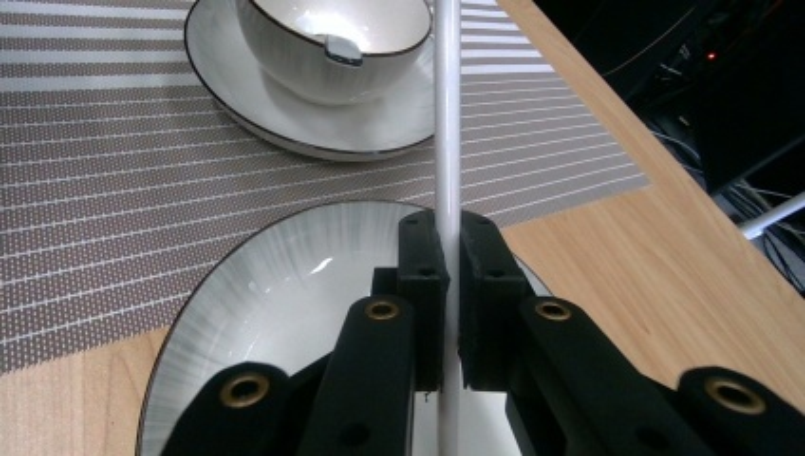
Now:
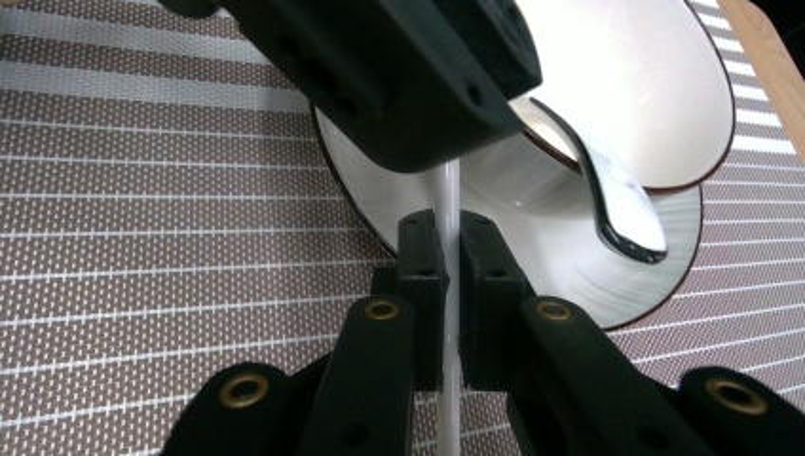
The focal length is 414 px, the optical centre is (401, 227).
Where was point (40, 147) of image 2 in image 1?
[23, 119]
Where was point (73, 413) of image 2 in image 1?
[82, 243]
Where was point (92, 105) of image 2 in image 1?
[50, 95]
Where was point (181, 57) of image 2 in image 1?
[102, 64]
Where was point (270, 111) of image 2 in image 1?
[170, 86]
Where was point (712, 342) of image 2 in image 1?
[502, 177]
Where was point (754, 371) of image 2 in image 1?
[533, 189]
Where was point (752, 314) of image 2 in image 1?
[529, 160]
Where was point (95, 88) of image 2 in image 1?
[50, 86]
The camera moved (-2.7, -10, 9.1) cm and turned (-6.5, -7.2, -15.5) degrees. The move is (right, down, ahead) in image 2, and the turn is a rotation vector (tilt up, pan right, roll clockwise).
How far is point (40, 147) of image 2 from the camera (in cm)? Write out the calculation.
Same point in image 1: (23, 119)
Lens distortion: small
With the camera's turn undone = (23, 119) rotated by (6.5, 7.2, 15.5) degrees = (139, -7)
Disparity in y = -7 - 147 = -154 px
Pixels from centre = -7 - 227 = -234 px
Depth = (focal length * move down - pixels from centre * move ahead) / disparity = (414 * (-10) - (-234) * 9.1) / (-154) = (-4140 - (-2129.4)) / (-154) = -2010.6 / (-154) = 13.1 cm
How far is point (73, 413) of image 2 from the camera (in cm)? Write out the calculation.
Same point in image 1: (82, 243)
Lens distortion: small
With the camera's turn undone = (82, 243) rotated by (6.5, 7.2, 15.5) degrees = (167, 124)
Disparity in y = 124 - 413 = -289 px
Pixels from centre = 124 - 227 = -103 px
Depth = (focal length * move down - pixels from centre * move ahead) / disparity = (414 * (-10) - (-103) * 9.1) / (-289) = (-4140 - (-937.3)) / (-289) = -3202.7 / (-289) = 11.1 cm
